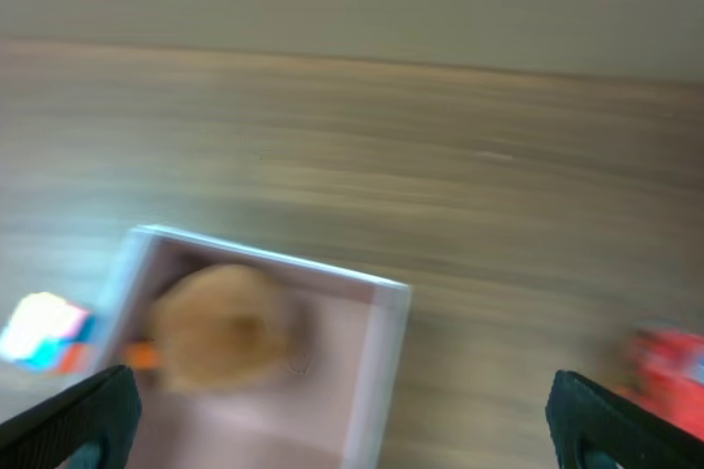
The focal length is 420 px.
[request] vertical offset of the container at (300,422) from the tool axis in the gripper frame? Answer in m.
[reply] 0.207 m down
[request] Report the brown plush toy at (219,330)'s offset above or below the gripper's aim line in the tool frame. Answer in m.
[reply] 0.111 m down
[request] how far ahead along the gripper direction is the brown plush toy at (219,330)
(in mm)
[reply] about 165 mm
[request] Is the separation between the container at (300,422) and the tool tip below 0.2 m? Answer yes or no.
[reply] no
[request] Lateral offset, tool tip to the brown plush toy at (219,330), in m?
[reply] 0.085 m to the left
